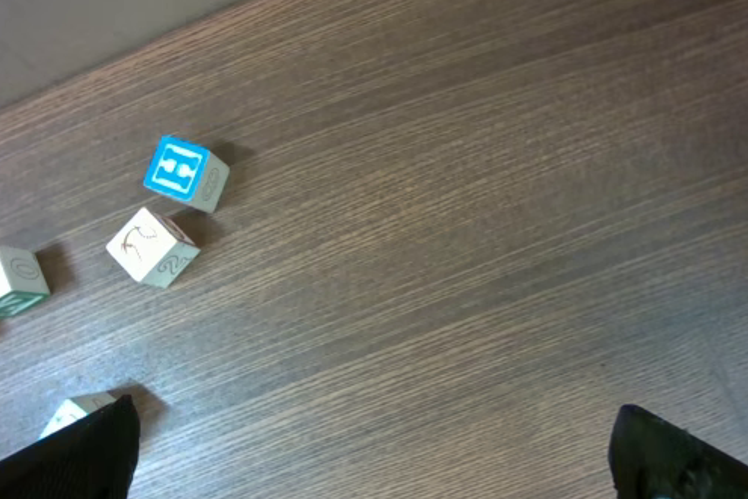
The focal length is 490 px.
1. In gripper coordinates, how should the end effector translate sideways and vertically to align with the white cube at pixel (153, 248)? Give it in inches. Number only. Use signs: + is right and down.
[-4.7, 1.4]
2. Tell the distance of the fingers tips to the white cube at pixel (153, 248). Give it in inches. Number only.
8.1
